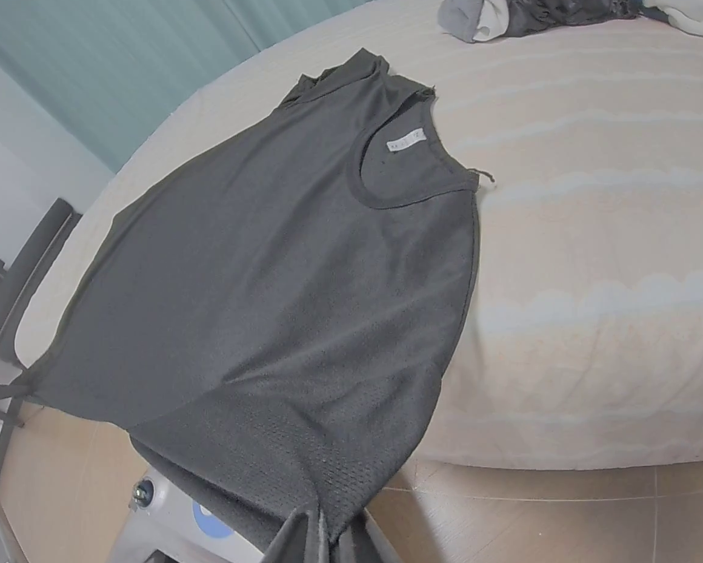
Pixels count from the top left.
Quick one: depth of pixel (266,141)?
[A] 843 mm [B] 397 mm [C] 3813 mm [D] 1793 mm
Answer: [B] 397 mm
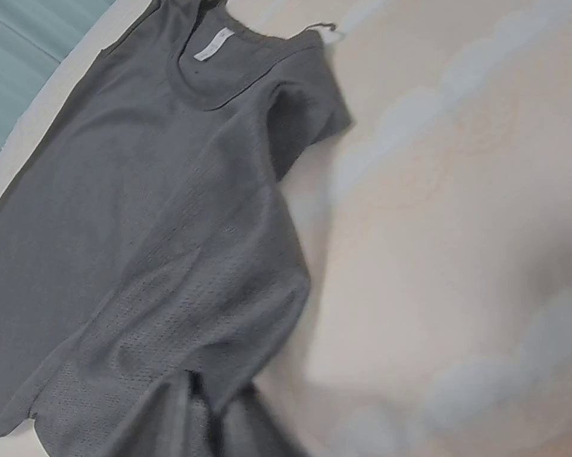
Quick one: depth of pixel (5,59)?
[A] 4243 mm [B] 2096 mm [C] 8587 mm [D] 1036 mm
Answer: [D] 1036 mm
